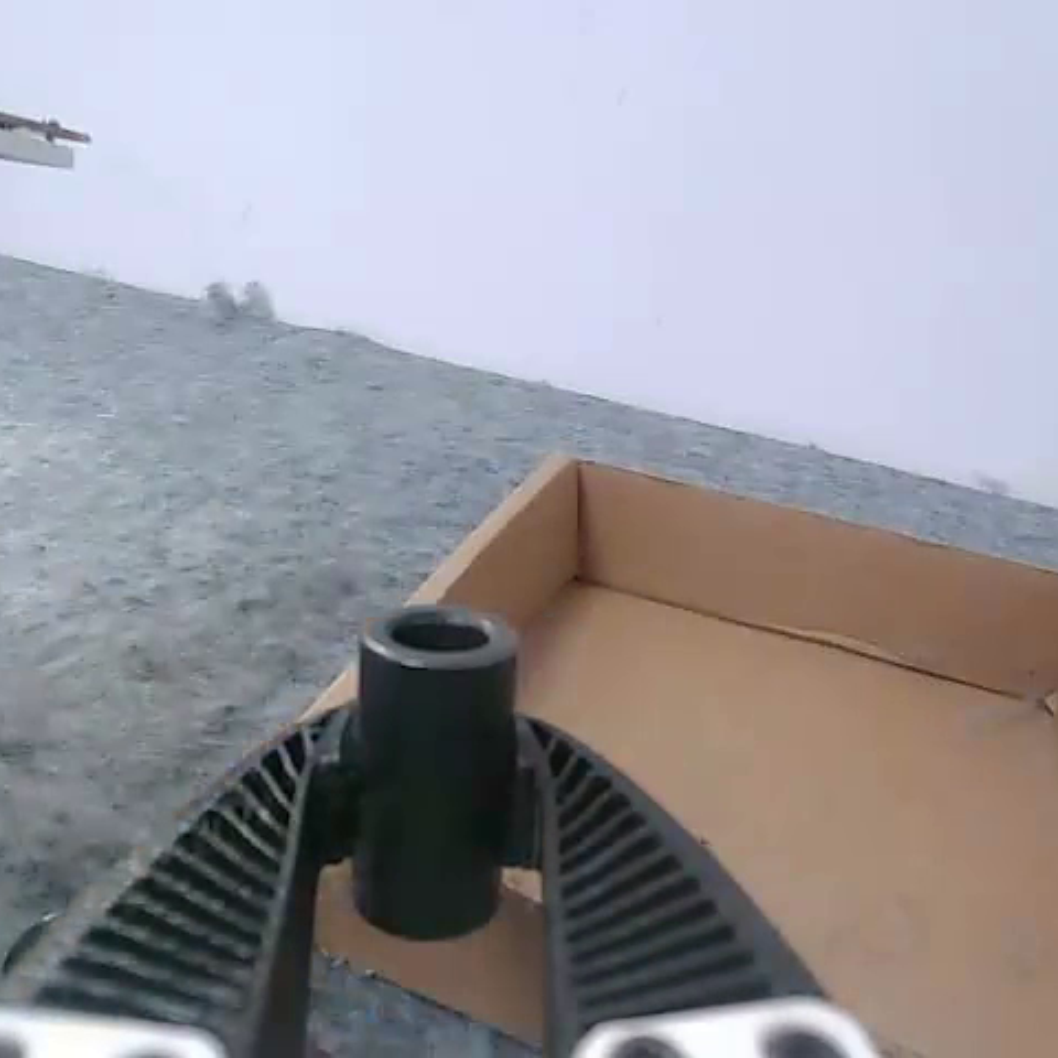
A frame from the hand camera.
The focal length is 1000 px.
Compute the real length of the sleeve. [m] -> 0.041 metres
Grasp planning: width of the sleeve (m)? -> 0.019 metres
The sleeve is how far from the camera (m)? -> 0.111 metres
